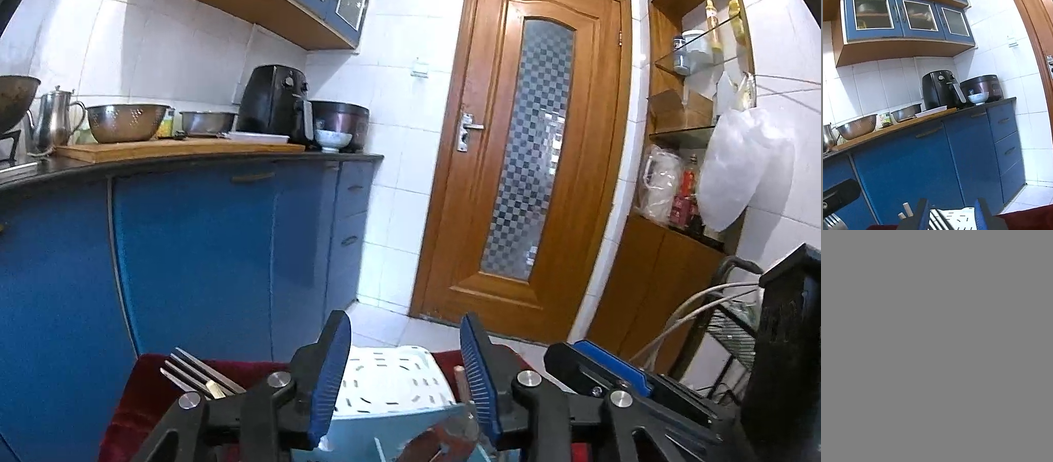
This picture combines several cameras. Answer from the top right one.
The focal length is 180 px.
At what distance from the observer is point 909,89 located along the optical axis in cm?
140.9

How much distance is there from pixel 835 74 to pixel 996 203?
1.43 metres

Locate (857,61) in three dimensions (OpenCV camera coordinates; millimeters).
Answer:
(-557, -397, 1137)

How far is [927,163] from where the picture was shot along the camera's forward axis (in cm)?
79.6

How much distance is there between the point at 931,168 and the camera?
0.81 m

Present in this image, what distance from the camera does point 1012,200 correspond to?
1.25 metres

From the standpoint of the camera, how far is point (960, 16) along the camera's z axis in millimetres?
1491

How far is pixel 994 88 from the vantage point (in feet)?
4.37

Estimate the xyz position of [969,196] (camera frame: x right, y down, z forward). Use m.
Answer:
(0.179, 0.459, 0.937)

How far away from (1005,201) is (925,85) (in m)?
1.03

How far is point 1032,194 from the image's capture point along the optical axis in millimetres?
1221

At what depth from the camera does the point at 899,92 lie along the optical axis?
4.432 feet

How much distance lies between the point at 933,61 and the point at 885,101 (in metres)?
0.62

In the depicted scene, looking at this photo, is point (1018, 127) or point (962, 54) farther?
point (962, 54)

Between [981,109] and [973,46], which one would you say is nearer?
[981,109]

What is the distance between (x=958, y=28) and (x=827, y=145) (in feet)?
4.31

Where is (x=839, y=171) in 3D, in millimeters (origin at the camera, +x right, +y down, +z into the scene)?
(-358, 181, 555)

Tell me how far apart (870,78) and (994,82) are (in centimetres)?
90.2

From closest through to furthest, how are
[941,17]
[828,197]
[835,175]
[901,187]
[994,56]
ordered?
1. [828,197]
2. [835,175]
3. [901,187]
4. [941,17]
5. [994,56]

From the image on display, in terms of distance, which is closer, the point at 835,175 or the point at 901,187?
the point at 835,175

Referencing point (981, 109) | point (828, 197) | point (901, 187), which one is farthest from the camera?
point (981, 109)

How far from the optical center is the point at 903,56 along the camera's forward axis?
1.40 m

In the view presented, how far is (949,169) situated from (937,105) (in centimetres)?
46.3
